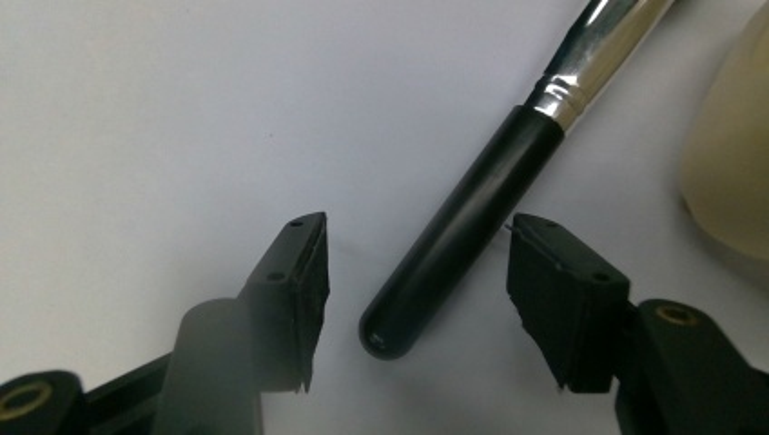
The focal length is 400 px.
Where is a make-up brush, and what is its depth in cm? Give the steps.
Location: (470, 218)
Opposite edges: (484, 149), (530, 184)
Size in pixels = √((530 − 484)² + (184 − 149)²) = 58 px
Actual size ≈ 1.6 cm
Depth = focal length × actual size / size in pixels = 400 × 1.6 / 58 = 11.0 cm
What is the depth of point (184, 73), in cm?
14.2
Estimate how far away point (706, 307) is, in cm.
10.6
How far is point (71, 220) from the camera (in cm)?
14.3
